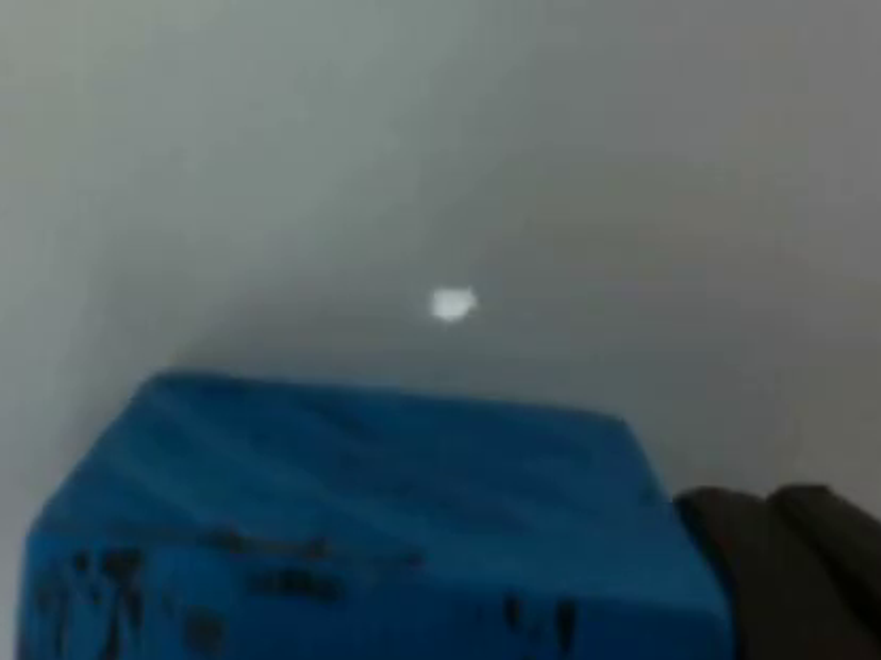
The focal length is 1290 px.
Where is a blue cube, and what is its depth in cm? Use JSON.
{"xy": [371, 548], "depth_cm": 9.6}
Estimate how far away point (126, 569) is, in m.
0.094
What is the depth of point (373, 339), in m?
0.139
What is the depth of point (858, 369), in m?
0.133
